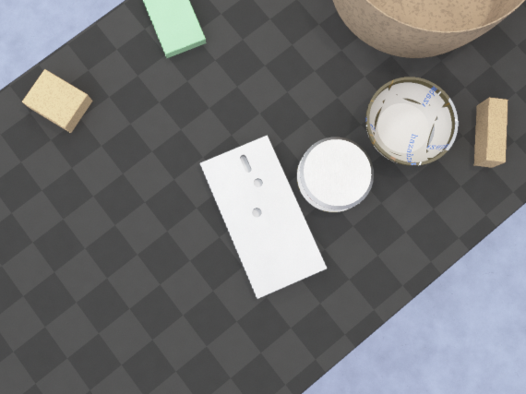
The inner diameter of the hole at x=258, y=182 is 0.01 m.
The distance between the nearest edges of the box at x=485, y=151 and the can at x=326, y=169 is 0.13 m.
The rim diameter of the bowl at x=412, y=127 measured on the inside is 0.10 m.
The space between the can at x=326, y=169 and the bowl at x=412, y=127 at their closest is 0.01 m.
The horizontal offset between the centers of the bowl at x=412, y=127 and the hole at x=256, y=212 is 0.20 m.
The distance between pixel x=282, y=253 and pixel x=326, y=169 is 0.11 m.
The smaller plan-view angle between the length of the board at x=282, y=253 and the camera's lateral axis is 66°.
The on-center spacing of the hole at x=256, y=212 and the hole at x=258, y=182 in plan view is 0.04 m.
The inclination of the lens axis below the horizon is 82°.
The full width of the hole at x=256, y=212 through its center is 0.01 m.
